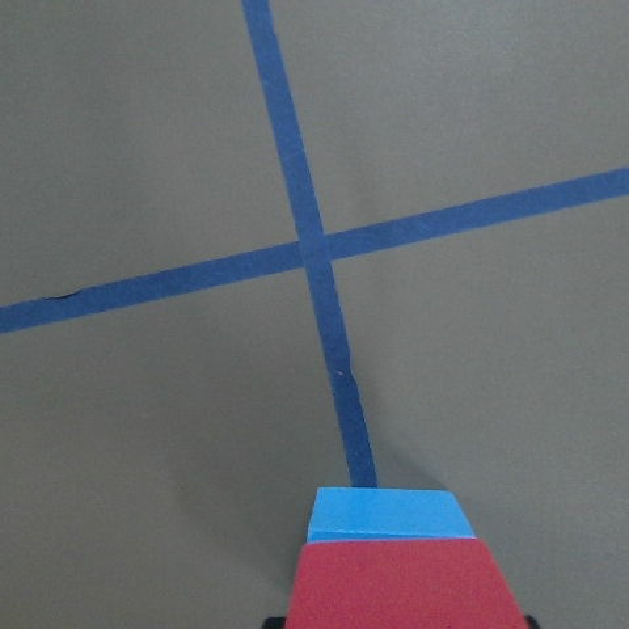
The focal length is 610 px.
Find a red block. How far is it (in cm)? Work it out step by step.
Position in the image: (410, 583)
Opposite edges: (295, 583), (506, 583)
Apparent span = 506 - 295 = 211 px
Physical span ≈ 5.0 cm
Distance from the camera = focal length * physical span / apparent span = 610 * 5.0 / 211 = 14.5 cm
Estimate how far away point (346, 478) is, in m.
0.230
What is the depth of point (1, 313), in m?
0.232
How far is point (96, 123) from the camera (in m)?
0.231
